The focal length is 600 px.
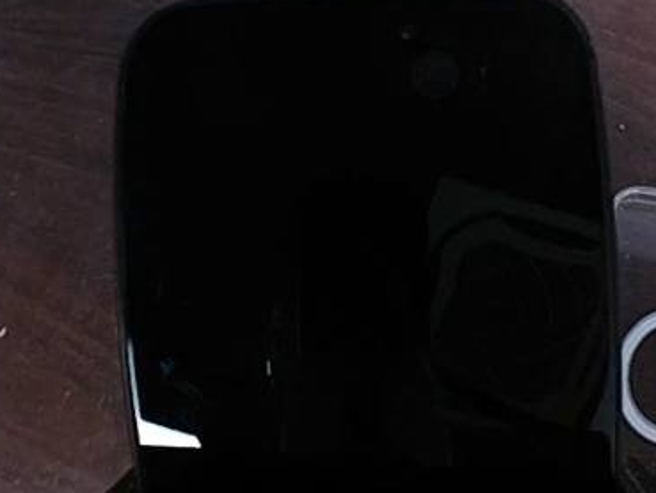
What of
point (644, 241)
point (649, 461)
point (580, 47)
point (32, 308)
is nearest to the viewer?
point (580, 47)

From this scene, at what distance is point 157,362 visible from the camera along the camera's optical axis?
0.082 meters

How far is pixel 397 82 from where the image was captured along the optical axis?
0.080 meters

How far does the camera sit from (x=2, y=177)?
274mm

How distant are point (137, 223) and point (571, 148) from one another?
0.062 meters

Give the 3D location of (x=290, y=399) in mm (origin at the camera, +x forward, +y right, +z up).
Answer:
(81, -5, -21)

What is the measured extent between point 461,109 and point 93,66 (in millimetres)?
263

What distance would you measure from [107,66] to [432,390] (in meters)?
0.267

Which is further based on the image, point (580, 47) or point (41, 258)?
point (41, 258)

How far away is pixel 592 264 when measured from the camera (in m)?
0.079

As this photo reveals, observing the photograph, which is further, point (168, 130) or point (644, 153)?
point (644, 153)

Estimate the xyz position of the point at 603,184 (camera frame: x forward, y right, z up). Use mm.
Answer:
(79, 39, 8)

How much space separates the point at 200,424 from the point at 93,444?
0.177 m

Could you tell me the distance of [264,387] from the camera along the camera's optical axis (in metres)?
0.082

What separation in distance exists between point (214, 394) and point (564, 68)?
67mm

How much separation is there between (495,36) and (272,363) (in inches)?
2.16

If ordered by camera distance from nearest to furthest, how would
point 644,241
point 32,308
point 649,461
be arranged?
point 649,461 → point 644,241 → point 32,308

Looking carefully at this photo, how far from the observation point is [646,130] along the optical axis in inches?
9.57

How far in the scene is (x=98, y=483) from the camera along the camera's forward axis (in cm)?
22.4

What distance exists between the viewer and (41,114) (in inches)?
11.16

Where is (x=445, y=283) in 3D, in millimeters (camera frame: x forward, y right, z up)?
(80, 16, -5)

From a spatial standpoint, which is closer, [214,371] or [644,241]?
[214,371]

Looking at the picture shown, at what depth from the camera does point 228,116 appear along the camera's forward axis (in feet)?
0.267
